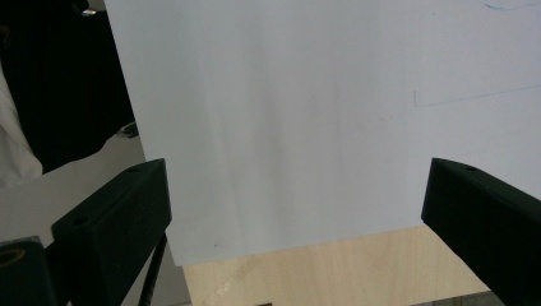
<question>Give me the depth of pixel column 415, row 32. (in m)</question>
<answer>Roughly 0.255 metres from the viewpoint.</answer>
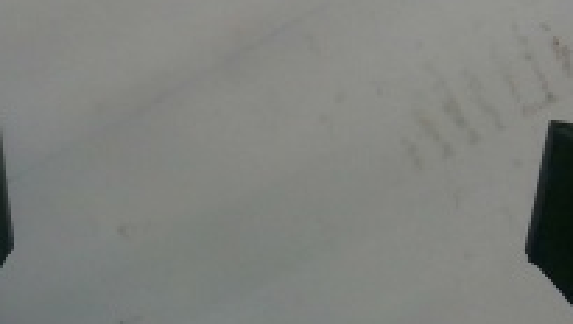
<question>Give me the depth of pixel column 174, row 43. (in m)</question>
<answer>Roughly 0.229 metres from the viewpoint.</answer>
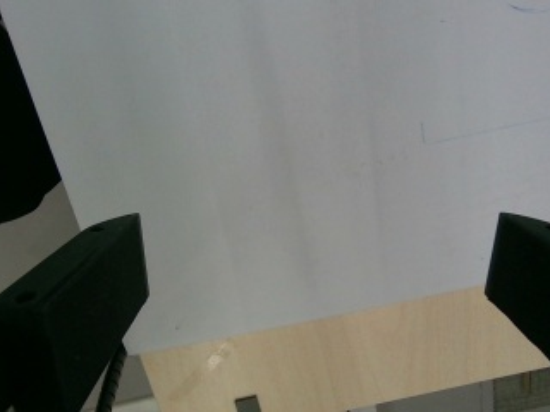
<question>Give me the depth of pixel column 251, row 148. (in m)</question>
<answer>Roughly 0.273 metres from the viewpoint.</answer>
